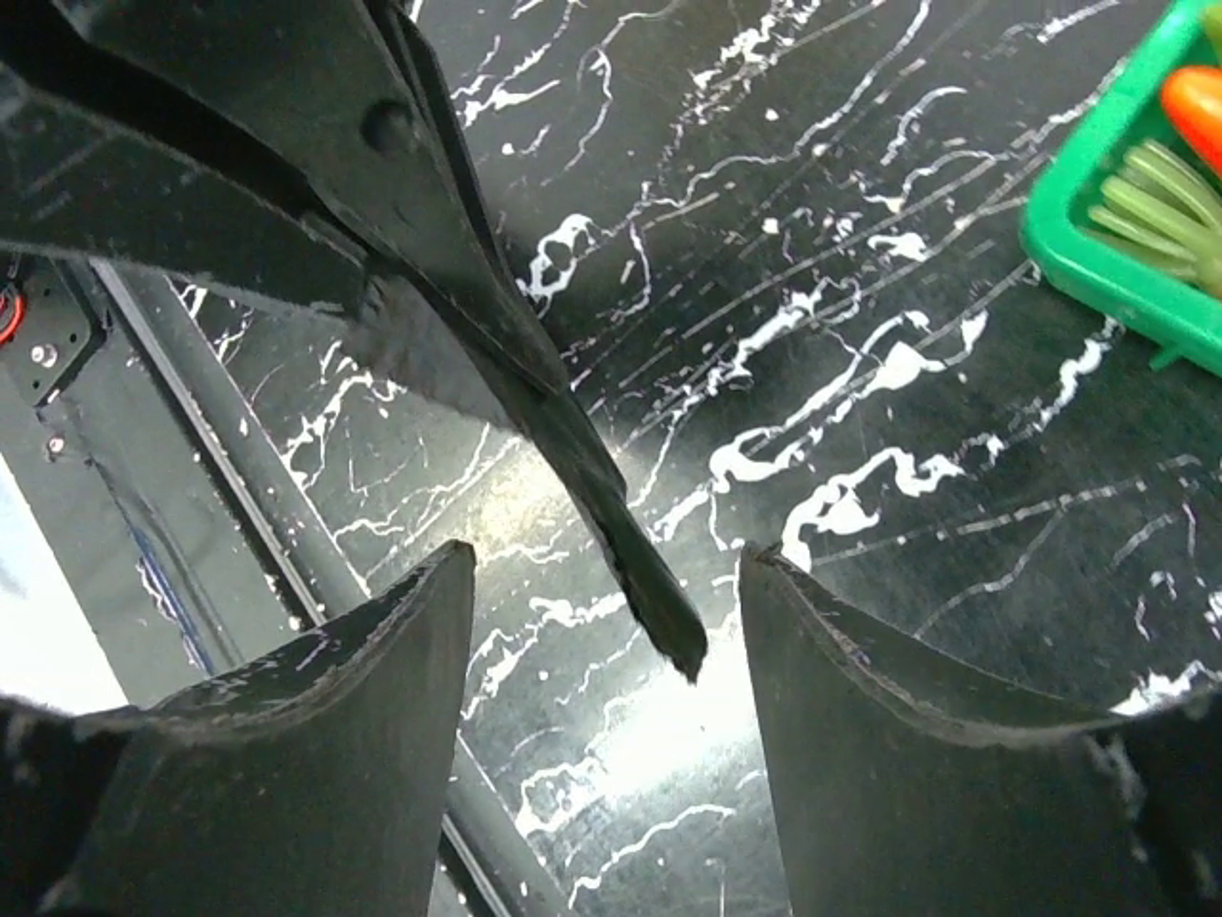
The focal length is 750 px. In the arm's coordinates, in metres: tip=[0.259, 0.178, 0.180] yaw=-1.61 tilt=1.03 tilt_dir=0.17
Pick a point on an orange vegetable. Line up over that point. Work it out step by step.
Orange vegetable: at (1194, 86)
Going straight down, the gripper lands at: (629, 563)
Offset right in the image ≈ 0.141 m
Offset up in the image ≈ 0.132 m
Image right, in the arm's axes = (cos(yaw), sin(yaw)) = (cos(-1.61), sin(-1.61)) = (-0.039, -0.999)
Image up, in the arm's axes = (-sin(yaw), cos(yaw)) = (0.999, -0.039)
Move = offset right · image right + offset up · image up = 0.141 · (-0.039, -0.999) + 0.132 · (0.999, -0.039) = (0.126, -0.146) m
New position = tip + move = (0.259, 0.178) + (0.126, -0.146) = (0.385, 0.032) m
Distance to move = √(0.126² + (-0.146)²) = 0.193 m
Already lined up (within 0.02 m)? 0.193 ≥ 0.02, so no
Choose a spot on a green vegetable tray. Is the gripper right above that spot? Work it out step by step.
Green vegetable tray: at (1148, 300)
Going straight down, the gripper lands at: (629, 563)
Offset right in the image ≈ 0.127 m
Offset up in the image ≈ 0.073 m
Image right, in the arm's axes = (cos(yaw), sin(yaw)) = (cos(-1.61), sin(-1.61)) = (-0.039, -0.999)
Image up, in the arm's axes = (-sin(yaw), cos(yaw)) = (0.999, -0.039)
Move = offset right · image right + offset up · image up = 0.127 · (-0.039, -0.999) + 0.073 · (0.999, -0.039) = (0.068, -0.130) m
New position = tip + move = (0.259, 0.178) + (0.068, -0.130) = (0.327, 0.048) m
Distance to move = √(0.068² + (-0.130)²) = 0.147 m
Lined up (within 0.02 m)? 0.147 ≥ 0.02, so no
